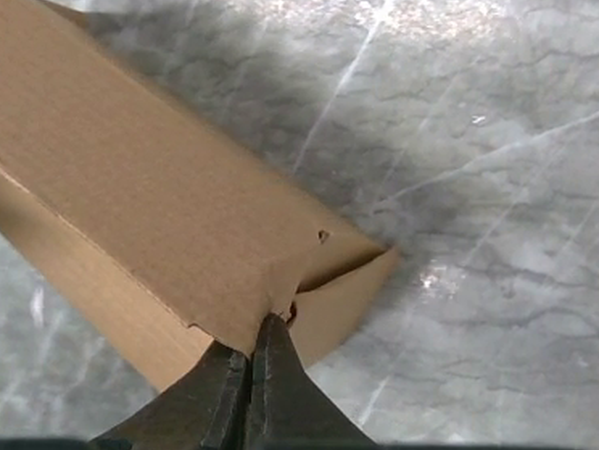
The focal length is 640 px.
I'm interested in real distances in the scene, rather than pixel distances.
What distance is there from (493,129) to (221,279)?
12.2cm

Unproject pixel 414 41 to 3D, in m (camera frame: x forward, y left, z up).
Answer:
(0.223, -0.040, 0.063)

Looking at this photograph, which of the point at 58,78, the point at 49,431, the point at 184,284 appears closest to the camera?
the point at 184,284

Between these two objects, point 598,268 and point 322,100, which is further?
point 322,100

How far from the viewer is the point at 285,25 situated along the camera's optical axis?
245 millimetres

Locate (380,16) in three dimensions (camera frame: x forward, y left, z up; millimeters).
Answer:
(227, -28, 73)

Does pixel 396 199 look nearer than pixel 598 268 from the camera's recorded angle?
No

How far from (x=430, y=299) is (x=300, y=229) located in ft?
0.315

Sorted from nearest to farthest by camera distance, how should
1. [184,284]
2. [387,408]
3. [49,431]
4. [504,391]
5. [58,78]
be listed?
[184,284] → [58,78] → [504,391] → [387,408] → [49,431]

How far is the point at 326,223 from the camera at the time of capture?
0.164 m

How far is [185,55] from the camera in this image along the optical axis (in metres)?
0.268

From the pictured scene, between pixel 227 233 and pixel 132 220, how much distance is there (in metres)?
0.022

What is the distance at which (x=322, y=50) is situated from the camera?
0.786 feet

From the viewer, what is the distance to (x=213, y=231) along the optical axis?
5.72 inches

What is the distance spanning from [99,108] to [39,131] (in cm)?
1.7

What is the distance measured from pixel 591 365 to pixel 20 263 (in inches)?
11.17

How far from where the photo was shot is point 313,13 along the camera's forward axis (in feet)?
0.783

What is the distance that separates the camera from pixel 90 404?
0.334 metres

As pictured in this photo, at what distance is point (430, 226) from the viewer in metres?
0.231

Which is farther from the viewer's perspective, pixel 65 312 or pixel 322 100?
pixel 65 312

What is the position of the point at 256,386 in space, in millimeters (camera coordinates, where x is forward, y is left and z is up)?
(99, 7, -26)

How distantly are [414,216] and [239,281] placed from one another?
11.1cm

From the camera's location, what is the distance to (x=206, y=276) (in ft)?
0.446
